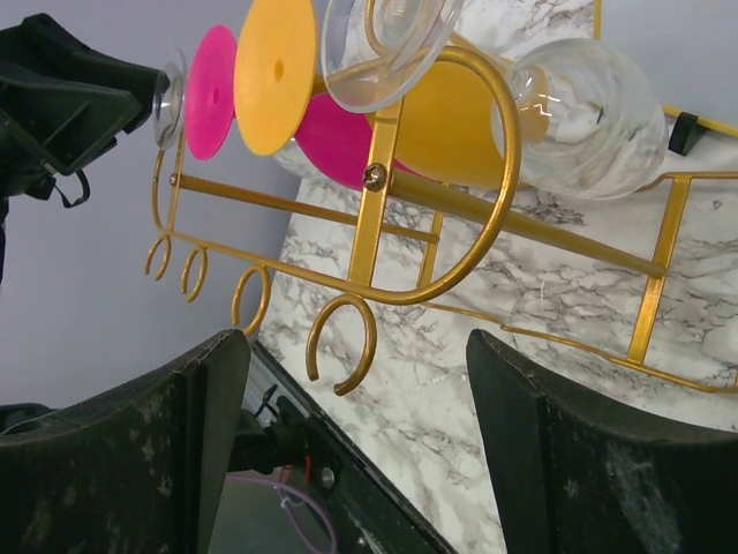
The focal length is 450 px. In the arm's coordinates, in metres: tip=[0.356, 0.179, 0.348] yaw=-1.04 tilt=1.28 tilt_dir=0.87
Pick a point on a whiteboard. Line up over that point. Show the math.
Whiteboard: at (683, 40)
Going straight down, the gripper lands at: (651, 368)
Gap right in the image: about 0.066 m
Gap up in the image: about 0.229 m
Image right, in the arm's axes = (cos(yaw), sin(yaw)) = (cos(-1.04), sin(-1.04)) = (0.506, -0.862)
Image up, in the arm's axes = (-sin(yaw), cos(yaw)) = (0.862, 0.506)
Move = gap right * image right + gap up * image up = 0.066 * (0.506, -0.862) + 0.229 * (0.862, 0.506) = (0.231, 0.059) m
Target = tip + move = (0.356, 0.179) + (0.231, 0.059) = (0.587, 0.238) m
Length of the move = sqrt(0.231^2 + 0.059^2) = 0.238 m
Lined up before the move (within 0.02 m)? 0.238 >= 0.02, so no
